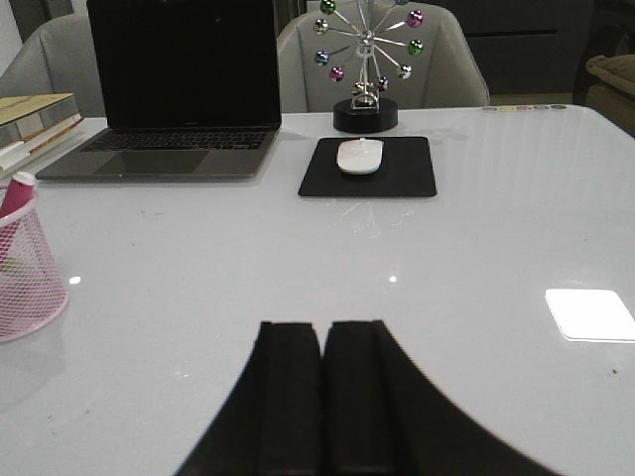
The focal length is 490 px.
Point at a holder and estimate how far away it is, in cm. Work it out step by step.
Location: (29, 290)
Endpoints: (34, 197), (34, 329)
Span in pixels = 329 − 197 = 132 px
Real span ≈ 10.5 cm
Depth = focal length × real span ÷ span in pixels = 490 × 10.5 ÷ 132 = 39.0 cm
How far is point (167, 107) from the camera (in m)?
0.81
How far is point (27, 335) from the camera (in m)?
0.39
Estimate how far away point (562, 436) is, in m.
0.28
